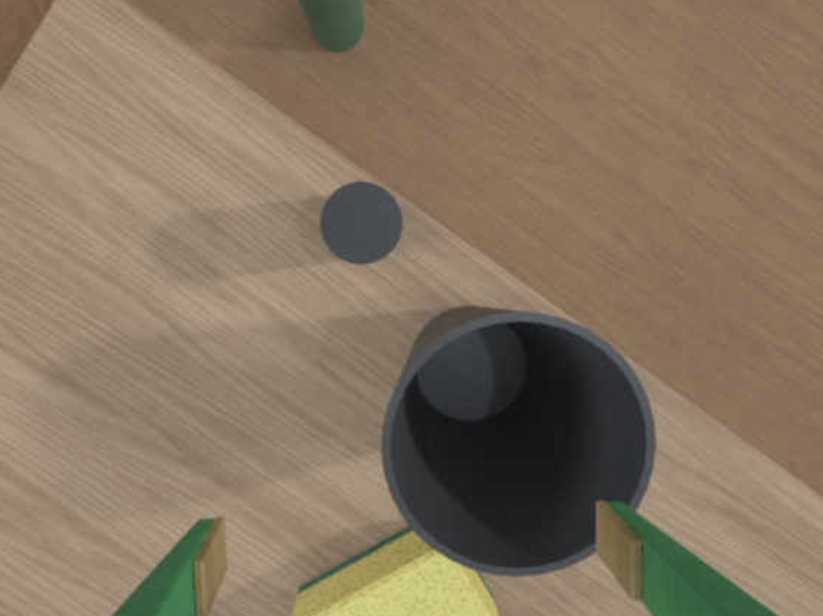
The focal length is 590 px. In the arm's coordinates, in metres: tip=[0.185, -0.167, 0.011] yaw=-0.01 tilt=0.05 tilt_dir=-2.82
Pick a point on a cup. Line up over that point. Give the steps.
Cup: at (514, 439)
Spot straight below the gripper: (403, 415)
Error right in the image ≈ 0.052 m
Error up in the image ≈ -0.025 m
Image right, in the arm's axes = (cos(yaw), sin(yaw)) = (cos(-0.01), sin(-0.01)) = (1.000, -0.010)
Image up, in the arm's axes = (-sin(yaw), cos(yaw)) = (0.010, 1.000)
Move = error right × image right + error up × image up = 0.052 × (1.000, -0.010) + (-0.025) × (0.010, 1.000) = (0.052, -0.026) m
Target = tip + move = (0.185, -0.167) + (0.052, -0.026) = (0.237, -0.193) m
Distance to move = √(0.052² + (-0.026)²) = 0.058 m
Lined up to begin with (within 0.02 m)? 0.058 ≥ 0.02, so no
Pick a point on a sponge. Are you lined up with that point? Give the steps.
Sponge: at (396, 596)
Spot straight below the gripper: (403, 415)
Error right in the image ≈ -0.005 m
Error up in the image ≈ -0.100 m
Image right, in the arm's axes = (cos(yaw), sin(yaw)) = (cos(-0.01), sin(-0.01)) = (1.000, -0.010)
Image up, in the arm's axes = (-sin(yaw), cos(yaw)) = (0.010, 1.000)
Move = error right × image right + error up × image up = -0.005 × (1.000, -0.010) + (-0.100) × (0.010, 1.000) = (-0.006, -0.100) m
Target = tip + move = (0.185, -0.167) + (-0.006, -0.100) = (0.179, -0.267) m
Distance to move = √((-0.006)² + (-0.100)²) = 0.100 m
Lined up (within 0.02 m)? 0.100 ≥ 0.02, so no
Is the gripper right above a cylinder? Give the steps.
Cylinder: at (360, 223)
Spot straight below the gripper: (403, 415)
Error right in the image ≈ -0.015 m
Error up in the image ≈ 0.077 m
Image right, in the arm's axes = (cos(yaw), sin(yaw)) = (cos(-0.01), sin(-0.01)) = (1.000, -0.010)
Image up, in the arm's axes = (-sin(yaw), cos(yaw)) = (0.010, 1.000)
Move = error right × image right + error up × image up = -0.015 × (1.000, -0.010) + 0.077 × (0.010, 1.000) = (-0.014, 0.077) m
Target = tip + move = (0.185, -0.167) + (-0.014, 0.077) = (0.171, -0.090) m
Distance to move = √((-0.014)² + 0.077²) = 0.078 m
Lined up (within 0.02 m)? 0.078 ≥ 0.02, so no
